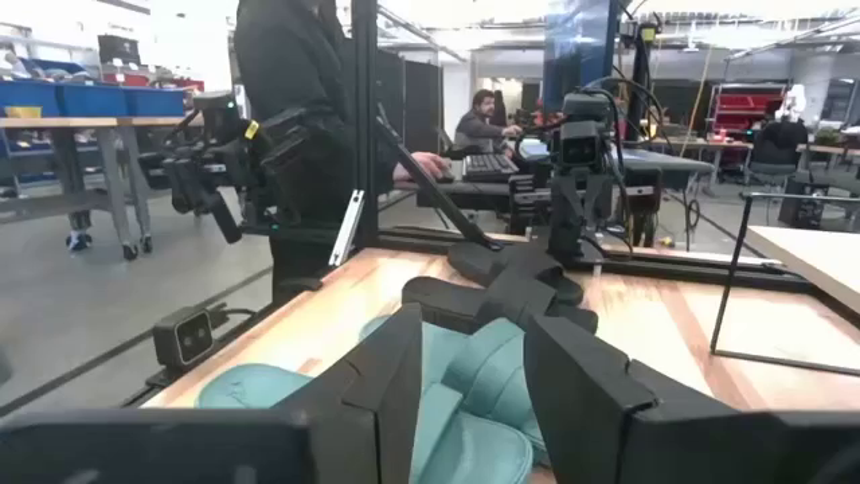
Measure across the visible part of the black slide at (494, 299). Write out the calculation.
Actual size ≈ 18.8 cm
Endpoints: (402, 301), (558, 299)
Size in the image = sqrt((558 - 402)^2 + (301 - 299)^2) = 156 px
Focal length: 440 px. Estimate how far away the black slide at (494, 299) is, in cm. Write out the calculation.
Distance = focal length * actual size / size in the image = 440 * 18.8 / 156 = 53.0 cm
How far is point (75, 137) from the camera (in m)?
3.188
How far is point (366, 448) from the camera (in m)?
0.052
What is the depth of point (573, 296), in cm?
57.2
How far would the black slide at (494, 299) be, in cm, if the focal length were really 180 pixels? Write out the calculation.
Distance = focal length * actual size / size in the image = 180 * 18.8 / 156 = 21.7 cm
